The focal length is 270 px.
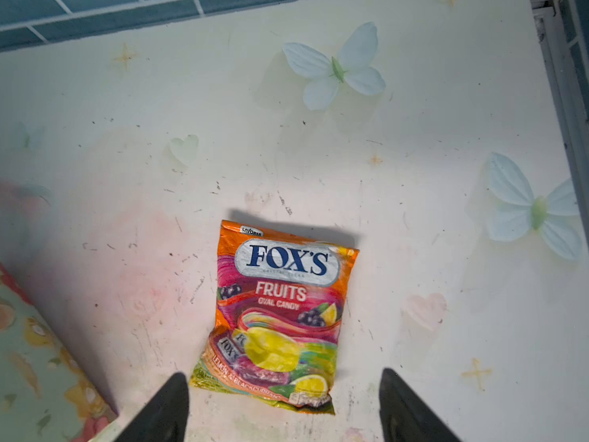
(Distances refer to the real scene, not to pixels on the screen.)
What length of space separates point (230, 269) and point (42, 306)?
0.225 m

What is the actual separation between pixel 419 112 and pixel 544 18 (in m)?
0.184

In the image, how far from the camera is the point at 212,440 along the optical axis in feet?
0.816

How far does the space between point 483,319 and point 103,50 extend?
1.648ft

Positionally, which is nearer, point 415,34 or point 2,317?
point 2,317

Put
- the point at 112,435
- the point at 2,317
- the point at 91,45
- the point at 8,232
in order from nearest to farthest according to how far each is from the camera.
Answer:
the point at 2,317 → the point at 112,435 → the point at 8,232 → the point at 91,45

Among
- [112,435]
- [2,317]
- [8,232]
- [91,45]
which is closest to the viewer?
[2,317]

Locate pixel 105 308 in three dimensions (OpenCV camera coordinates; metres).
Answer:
(-0.202, 0.088, 0.272)

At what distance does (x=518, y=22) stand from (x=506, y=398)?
358mm

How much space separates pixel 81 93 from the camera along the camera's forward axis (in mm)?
315

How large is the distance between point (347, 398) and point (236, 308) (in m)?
0.133

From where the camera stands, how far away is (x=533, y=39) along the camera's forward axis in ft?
1.004

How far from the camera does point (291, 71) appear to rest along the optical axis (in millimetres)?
310

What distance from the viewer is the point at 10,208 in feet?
0.964

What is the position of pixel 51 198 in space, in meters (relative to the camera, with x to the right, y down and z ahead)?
(-0.280, -0.024, 0.294)

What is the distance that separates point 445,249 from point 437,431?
236mm

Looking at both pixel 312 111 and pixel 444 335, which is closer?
pixel 444 335

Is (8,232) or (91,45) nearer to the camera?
(8,232)

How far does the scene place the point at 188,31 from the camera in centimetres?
32.2

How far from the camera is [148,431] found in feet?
0.211

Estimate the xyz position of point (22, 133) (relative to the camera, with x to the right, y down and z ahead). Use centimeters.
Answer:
(-32.8, -9.8, 30.9)

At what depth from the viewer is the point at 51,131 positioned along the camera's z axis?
308 millimetres

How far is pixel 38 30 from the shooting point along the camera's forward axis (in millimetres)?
338
